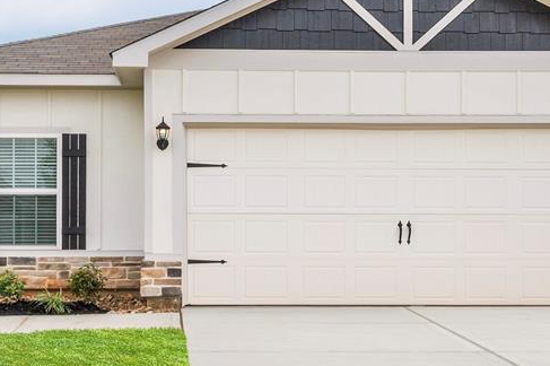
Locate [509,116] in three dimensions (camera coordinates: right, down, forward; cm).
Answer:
(295, -83, 1039)

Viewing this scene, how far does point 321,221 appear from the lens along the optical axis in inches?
409

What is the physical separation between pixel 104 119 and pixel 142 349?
4.63 meters

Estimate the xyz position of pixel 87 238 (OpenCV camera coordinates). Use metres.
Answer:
(-2.51, 0.75, 11.06)

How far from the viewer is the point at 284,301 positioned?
409 inches

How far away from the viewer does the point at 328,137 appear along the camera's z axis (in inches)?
410

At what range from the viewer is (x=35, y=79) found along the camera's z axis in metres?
10.8

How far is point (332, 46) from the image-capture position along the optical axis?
1025cm

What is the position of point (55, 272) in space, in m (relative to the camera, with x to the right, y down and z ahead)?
(-2.92, 1.19, 11.02)

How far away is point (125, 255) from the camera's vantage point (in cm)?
1114

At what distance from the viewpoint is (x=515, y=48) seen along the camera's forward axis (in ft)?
34.1

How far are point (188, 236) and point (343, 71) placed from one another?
2825 mm

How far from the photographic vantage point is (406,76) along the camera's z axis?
1030 cm

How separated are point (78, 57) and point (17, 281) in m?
3.27

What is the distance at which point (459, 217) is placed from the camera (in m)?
10.5

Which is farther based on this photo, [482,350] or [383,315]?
[383,315]

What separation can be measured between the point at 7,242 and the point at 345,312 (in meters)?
4.58

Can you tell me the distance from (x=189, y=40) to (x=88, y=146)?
85.8 inches

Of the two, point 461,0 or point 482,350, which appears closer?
point 482,350

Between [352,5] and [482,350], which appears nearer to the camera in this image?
[482,350]

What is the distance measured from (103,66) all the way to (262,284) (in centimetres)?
367
